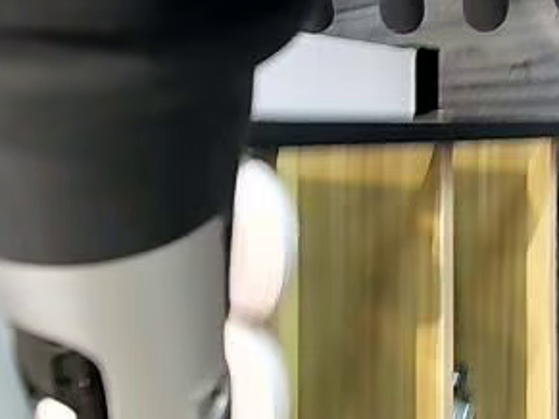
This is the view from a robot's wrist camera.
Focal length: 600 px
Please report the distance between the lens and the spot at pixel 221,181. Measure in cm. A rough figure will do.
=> roughly 7 cm
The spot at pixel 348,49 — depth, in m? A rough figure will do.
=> roughly 0.74 m
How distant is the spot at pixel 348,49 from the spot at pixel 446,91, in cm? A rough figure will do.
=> roughly 19 cm
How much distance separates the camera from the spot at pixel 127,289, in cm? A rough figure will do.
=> roughly 7 cm
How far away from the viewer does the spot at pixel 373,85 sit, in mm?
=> roughly 774 mm
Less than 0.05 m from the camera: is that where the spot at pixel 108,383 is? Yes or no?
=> no
